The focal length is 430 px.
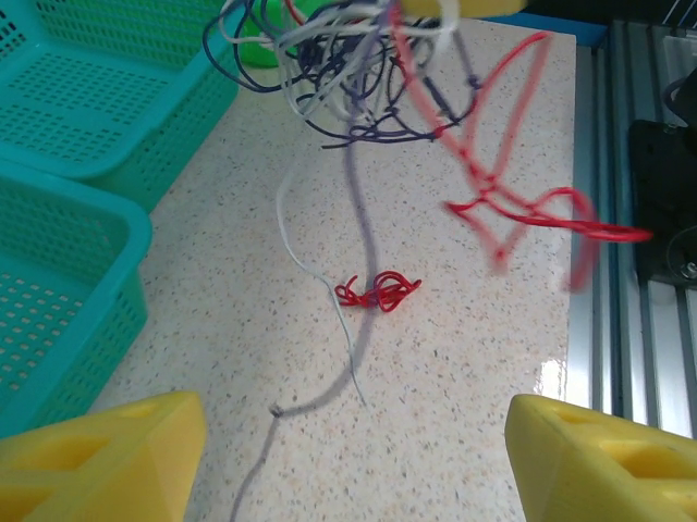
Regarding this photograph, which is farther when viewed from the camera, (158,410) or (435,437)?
(435,437)

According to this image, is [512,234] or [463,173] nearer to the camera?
[512,234]

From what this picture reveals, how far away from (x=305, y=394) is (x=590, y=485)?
0.263 metres

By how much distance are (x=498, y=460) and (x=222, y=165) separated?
1.165 ft

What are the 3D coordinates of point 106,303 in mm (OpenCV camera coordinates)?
(-134, 24, 233)

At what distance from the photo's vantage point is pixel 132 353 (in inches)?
12.76

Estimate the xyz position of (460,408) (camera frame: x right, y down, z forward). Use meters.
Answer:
(0.080, 0.106, 0.302)

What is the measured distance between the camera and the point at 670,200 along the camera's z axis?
0.376 m

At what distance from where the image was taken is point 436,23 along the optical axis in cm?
14.2

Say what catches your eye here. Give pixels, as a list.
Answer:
- tangled cables [349, 75]

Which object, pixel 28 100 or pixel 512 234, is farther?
pixel 28 100

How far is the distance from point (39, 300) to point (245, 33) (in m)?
0.334

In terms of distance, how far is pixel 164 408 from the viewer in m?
0.080

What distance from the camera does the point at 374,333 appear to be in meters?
0.333

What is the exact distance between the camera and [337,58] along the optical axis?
0.158 m

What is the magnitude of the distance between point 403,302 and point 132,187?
0.240 metres

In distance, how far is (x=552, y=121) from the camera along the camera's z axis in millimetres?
461

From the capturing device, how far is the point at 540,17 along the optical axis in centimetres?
58.2
